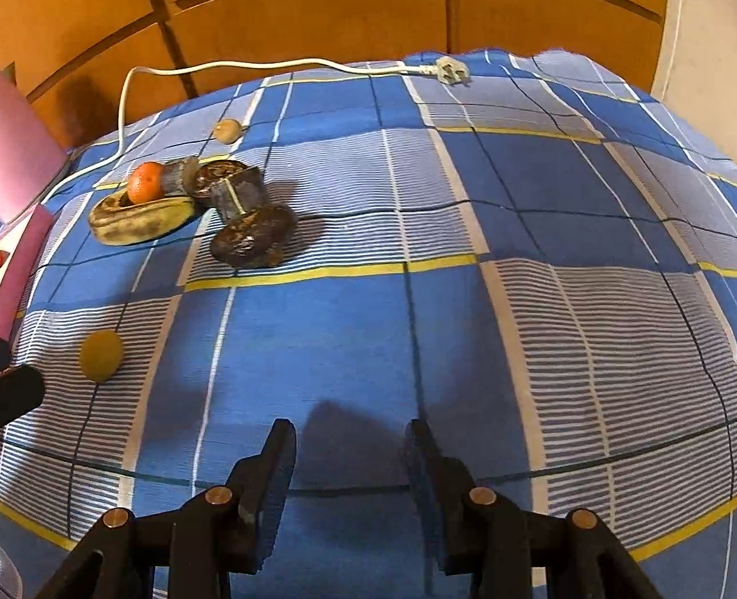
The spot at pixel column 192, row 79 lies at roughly 40.7 cm from the camera.
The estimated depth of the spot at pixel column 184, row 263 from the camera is 20.0 cm.
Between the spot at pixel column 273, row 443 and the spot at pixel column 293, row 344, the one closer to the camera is the spot at pixel column 273, row 443.
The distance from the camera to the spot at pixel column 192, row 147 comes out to 30.1 cm.
